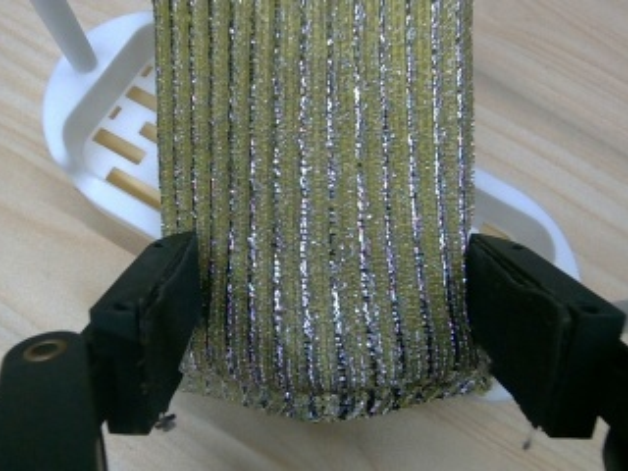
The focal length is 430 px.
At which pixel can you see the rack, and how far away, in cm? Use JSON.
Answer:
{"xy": [99, 108], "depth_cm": 13.1}

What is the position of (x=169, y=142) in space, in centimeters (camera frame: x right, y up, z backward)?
(-3.2, 2.0, -9.2)

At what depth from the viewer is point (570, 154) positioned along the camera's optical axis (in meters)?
0.174

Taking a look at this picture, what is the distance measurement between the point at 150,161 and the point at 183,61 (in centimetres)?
5.3

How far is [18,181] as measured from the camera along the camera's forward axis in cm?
14.0

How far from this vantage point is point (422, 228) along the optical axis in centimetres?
8.8

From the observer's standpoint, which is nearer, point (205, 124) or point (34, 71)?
point (205, 124)

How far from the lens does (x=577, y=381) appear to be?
0.219 ft

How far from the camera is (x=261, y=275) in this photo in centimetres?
8.7

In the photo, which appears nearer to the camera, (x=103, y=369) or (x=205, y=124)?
(x=103, y=369)

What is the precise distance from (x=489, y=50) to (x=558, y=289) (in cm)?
14.4

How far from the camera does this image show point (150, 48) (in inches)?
5.48

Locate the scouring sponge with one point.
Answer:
[314, 197]

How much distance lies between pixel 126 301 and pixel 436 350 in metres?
0.061

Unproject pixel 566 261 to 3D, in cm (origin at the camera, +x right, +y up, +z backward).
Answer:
(7.4, -0.8, -12.9)

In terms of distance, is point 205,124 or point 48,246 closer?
point 205,124

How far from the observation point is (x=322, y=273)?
0.086m

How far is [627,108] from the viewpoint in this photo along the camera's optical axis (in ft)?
0.605

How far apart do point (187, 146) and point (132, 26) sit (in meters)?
0.066
